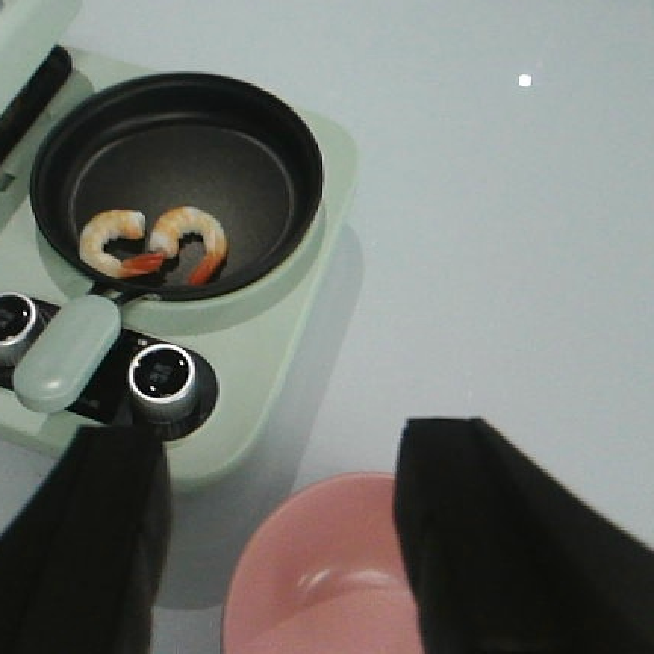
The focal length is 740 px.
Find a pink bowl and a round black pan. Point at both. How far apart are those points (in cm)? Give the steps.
Pink bowl: at (318, 585), depth ~ 35.4 cm
Round black pan: at (159, 143), depth ~ 46.7 cm
Difference in the image plane ~ 24.6 cm
Depth difference = 46.7 - 35.4 = 11.3 cm
Distance = sqrt(difference in the image plane**2 + depth difference**2) = sqrt(24.6**2 + 11.3**2) = 27.1 cm
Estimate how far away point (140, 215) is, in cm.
41.9
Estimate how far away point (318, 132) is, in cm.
47.0
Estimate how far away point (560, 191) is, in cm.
52.4
